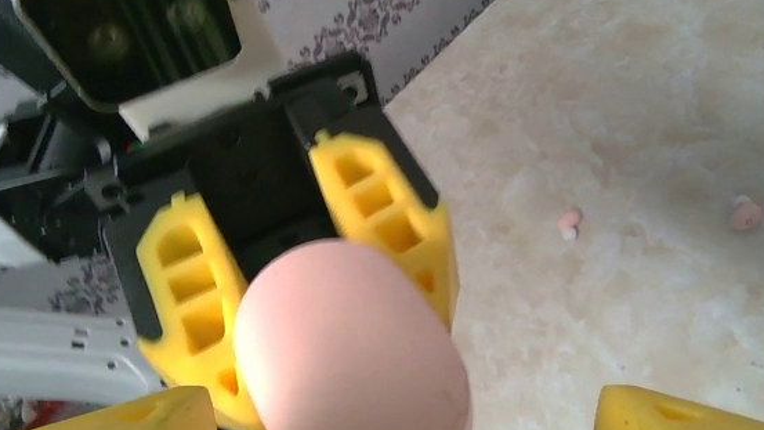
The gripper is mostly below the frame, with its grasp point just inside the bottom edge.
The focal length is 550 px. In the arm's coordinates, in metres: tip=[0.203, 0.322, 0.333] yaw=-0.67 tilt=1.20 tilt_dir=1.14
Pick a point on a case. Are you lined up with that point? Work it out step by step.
Case: at (354, 375)
Spot straight below the gripper: (426, 424)
Offset right in the image ≈ -0.009 m
Offset up in the image ≈ 0.008 m
Image right, in the arm's axes = (cos(yaw), sin(yaw)) = (cos(-0.67), sin(-0.67)) = (0.784, -0.621)
Image up, in the arm's axes = (-sin(yaw), cos(yaw)) = (0.621, 0.784)
Move = offset right * image right + offset up * image up = -0.009 * (0.784, -0.621) + 0.008 * (0.621, 0.784) = (-0.002, 0.012) m
Goal = tip + move = (0.203, 0.322) + (-0.002, 0.012) = (0.201, 0.334) m
Distance to move = sqrt((-0.002)^2 + 0.012^2) = 0.012 m
Lined up (within 0.02 m)? 0.012 < 0.02, so yes
